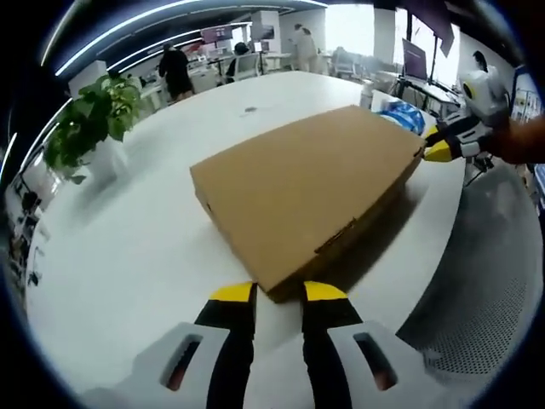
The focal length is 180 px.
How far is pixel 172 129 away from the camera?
0.493 m

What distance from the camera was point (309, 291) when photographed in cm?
9.4

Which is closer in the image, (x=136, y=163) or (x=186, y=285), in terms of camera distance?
(x=186, y=285)

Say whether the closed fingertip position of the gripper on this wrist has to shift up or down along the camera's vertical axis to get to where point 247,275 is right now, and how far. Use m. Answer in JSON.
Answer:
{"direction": "down", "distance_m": 0.032}

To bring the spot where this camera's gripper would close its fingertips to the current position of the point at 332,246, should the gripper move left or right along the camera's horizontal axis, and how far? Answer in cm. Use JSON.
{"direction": "right", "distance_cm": 3.9}

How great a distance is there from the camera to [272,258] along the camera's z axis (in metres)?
0.106

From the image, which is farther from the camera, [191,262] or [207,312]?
[191,262]

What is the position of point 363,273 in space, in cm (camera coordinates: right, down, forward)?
(9.7, 8.2, 18.0)

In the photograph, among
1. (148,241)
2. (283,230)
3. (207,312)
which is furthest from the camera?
(148,241)

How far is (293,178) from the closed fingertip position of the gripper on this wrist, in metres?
0.077

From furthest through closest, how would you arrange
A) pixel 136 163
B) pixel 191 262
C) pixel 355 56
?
pixel 355 56, pixel 136 163, pixel 191 262

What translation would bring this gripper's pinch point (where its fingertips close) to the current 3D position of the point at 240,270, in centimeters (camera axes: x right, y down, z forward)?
(-4.2, 2.8, 7.1)

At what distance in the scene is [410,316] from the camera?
0.441 feet

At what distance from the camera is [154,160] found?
1.241 feet

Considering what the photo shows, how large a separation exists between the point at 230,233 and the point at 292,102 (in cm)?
54.8

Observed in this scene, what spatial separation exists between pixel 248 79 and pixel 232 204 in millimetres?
1084

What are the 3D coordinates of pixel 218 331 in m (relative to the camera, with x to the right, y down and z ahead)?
(-0.025, 0.054, 0.058)

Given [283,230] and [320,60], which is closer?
[283,230]

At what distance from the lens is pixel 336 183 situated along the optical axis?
144 mm

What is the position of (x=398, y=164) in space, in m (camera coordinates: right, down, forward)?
(0.132, -0.042, 0.163)

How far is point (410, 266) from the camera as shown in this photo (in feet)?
0.572

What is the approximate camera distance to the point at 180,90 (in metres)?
1.953

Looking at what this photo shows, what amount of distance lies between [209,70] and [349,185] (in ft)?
10.588

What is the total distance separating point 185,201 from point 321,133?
9.24 inches

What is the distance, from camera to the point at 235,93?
68.8cm

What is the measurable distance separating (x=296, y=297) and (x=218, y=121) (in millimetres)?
501

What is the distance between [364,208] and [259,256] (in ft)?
0.285
